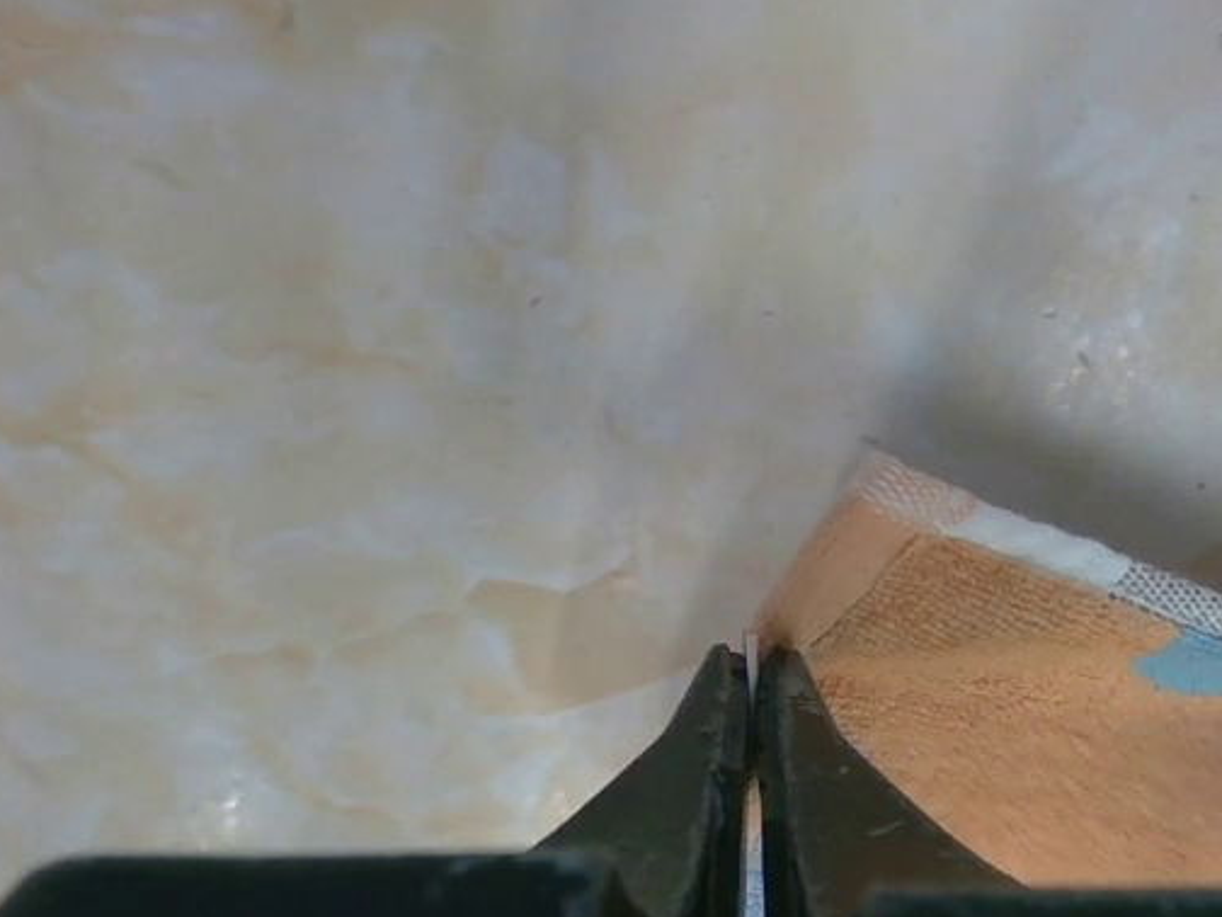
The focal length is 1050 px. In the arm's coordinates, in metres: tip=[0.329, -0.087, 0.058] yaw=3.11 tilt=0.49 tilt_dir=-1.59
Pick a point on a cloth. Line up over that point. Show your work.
Cloth: at (1135, 733)
Where the gripper would land: (757, 558)
Offset right in the image ~ 0.070 m
Offset up in the image ~ -0.032 m
Image right, in the arm's axes = (cos(yaw), sin(yaw)) = (cos(3.11), sin(3.11)) = (-1.000, 0.032)
Image up, in the arm's axes = (-sin(yaw), cos(yaw)) = (-0.032, -1.000)
Move = offset right * image right + offset up * image up = 0.070 * (-1.000, 0.032) + (-0.032) * (-0.032, -1.000) = (-0.069, 0.034) m
Target = tip + move = (0.329, -0.087) + (-0.069, 0.034) = (0.260, -0.053) m
Length of the move = sqrt((-0.069)**2 + 0.034**2) = 0.077 m
Lined up before moving (within 0.02 m)? 0.077 >= 0.02, so no
